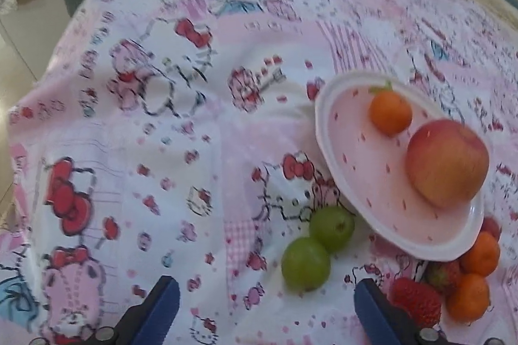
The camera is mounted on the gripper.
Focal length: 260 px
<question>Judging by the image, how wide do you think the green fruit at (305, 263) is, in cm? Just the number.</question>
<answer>3</answer>
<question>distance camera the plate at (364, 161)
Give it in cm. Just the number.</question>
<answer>22</answer>
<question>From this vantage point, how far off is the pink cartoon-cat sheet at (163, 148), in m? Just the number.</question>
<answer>0.16</answer>
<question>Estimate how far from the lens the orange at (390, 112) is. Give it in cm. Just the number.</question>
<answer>21</answer>
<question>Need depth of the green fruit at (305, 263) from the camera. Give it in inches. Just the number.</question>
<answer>6</answer>
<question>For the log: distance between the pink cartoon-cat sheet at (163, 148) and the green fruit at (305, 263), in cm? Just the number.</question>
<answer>12</answer>
